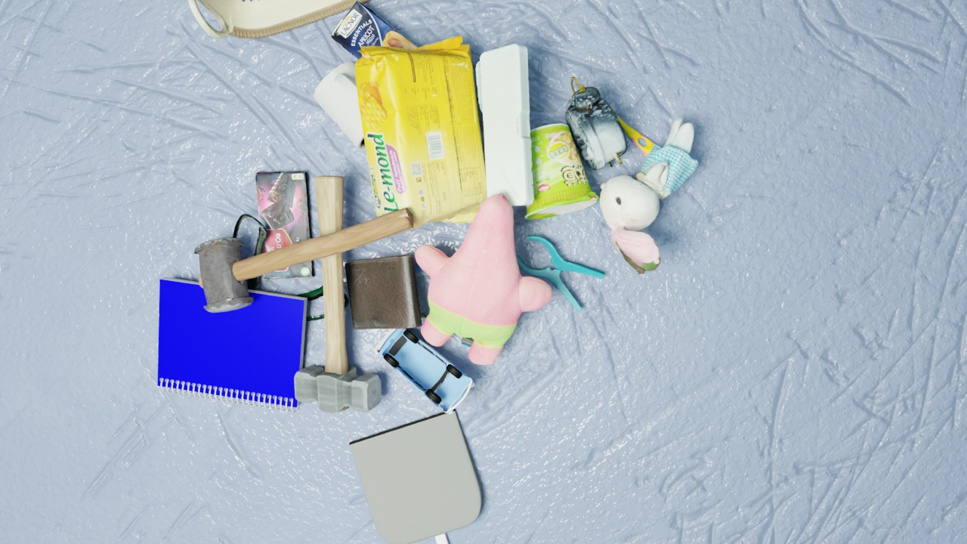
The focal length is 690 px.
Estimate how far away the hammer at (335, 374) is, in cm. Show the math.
Opposite edges: (338, 176), (337, 412)
Physical size across the line of sight ≈ 32.0 cm
Size in the image = √((338 − 337)² + (412 − 176)²) = 236 px
Distance from the camera = focal length × physical size / size in the image = 690 × 32.0 / 236 = 93.6 cm
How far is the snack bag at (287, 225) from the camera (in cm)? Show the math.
Opposite edges: (280, 171), (287, 278)
Physical size across the line of sight ≈ 15.1 cm
Size in the image = √((287 − 280)² + (278 − 171)²) = 107 px
Distance from the camera = focal length × physical size / size in the image = 690 × 15.1 / 107 = 97.4 cm
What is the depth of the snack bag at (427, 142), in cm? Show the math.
Opposite edges: (394, 47), (415, 227)
Physical size across the line of sight ≈ 23.3 cm
Size in the image = √((415 − 394)² + (227 − 47)²) = 181 px
Distance from the camera = focal length × physical size / size in the image = 690 × 23.3 / 181 = 88.8 cm
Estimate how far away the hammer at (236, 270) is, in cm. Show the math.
Opposite edges: (199, 261), (412, 226)
Physical size across the line of sight ≈ 27.7 cm
Size in the image = √((412 − 199)² + (261 − 226)²) = 216 px
Distance from the camera = focal length × physical size / size in the image = 690 × 27.7 / 216 = 88.5 cm
